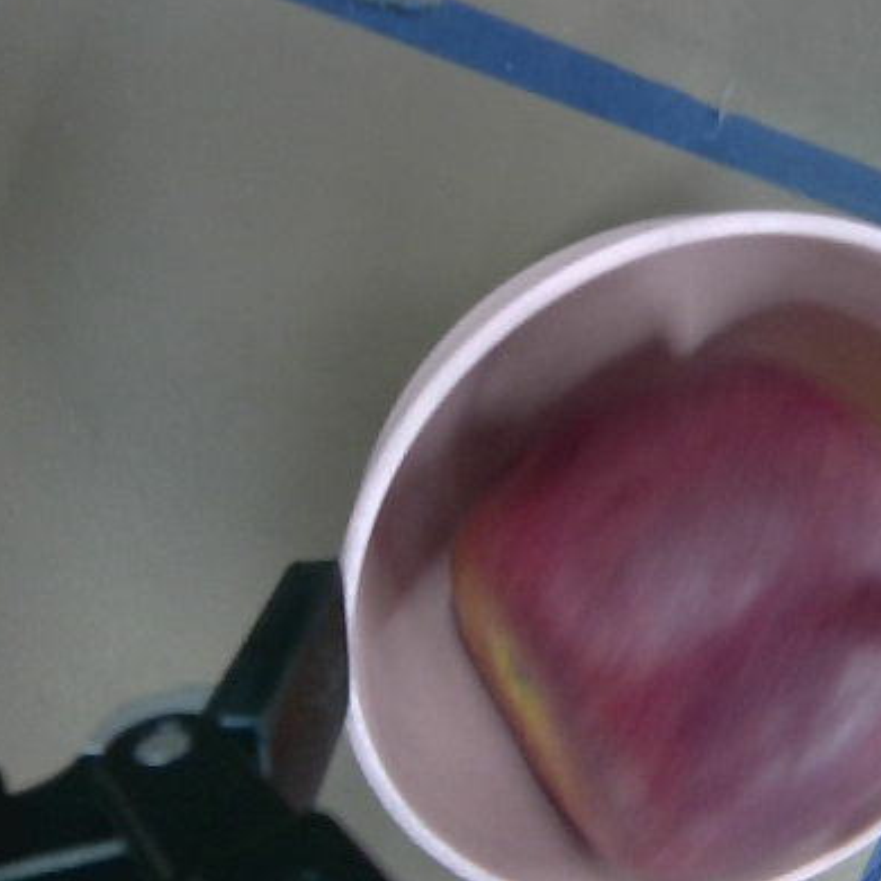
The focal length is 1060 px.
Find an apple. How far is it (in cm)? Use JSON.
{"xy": [710, 623], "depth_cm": 15.8}
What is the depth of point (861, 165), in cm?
20.7
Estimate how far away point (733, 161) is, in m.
0.200
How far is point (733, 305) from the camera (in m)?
0.185
